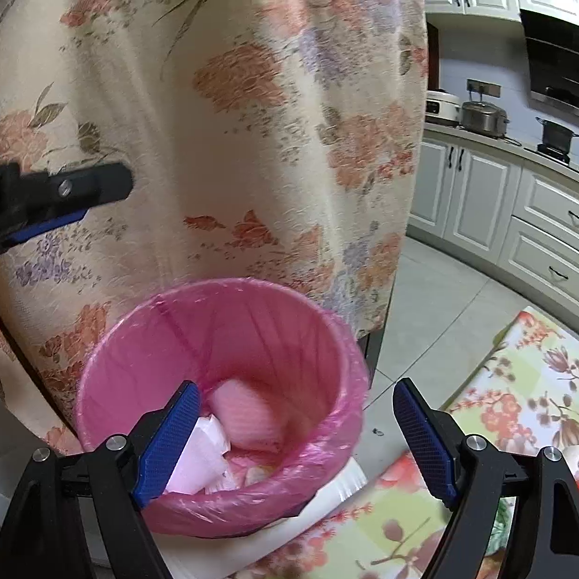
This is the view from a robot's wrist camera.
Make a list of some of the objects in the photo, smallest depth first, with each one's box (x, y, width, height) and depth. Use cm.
- pink trash bin: [75, 278, 293, 260]; 33.4 cm
- pink sponge: [208, 378, 79, 75]; 34.0 cm
- white rice cooker: [425, 89, 36, 38]; 123.5 cm

